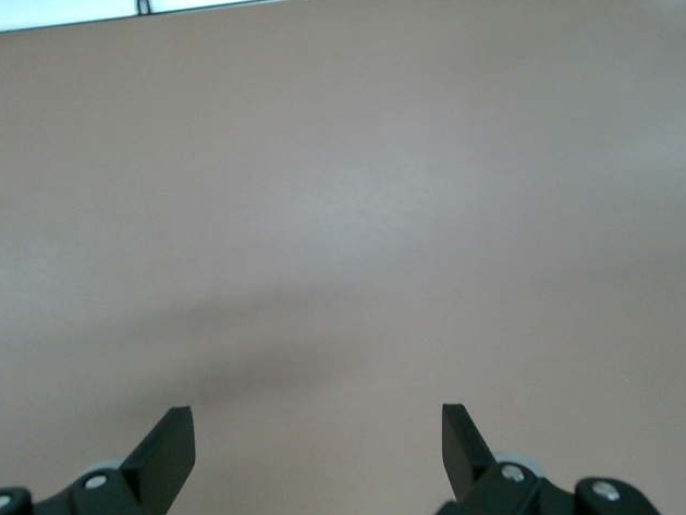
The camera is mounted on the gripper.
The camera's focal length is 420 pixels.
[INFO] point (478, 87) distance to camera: 56.0cm
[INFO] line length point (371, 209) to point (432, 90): 17.8cm
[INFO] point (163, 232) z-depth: 53.2cm
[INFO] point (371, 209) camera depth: 55.2cm
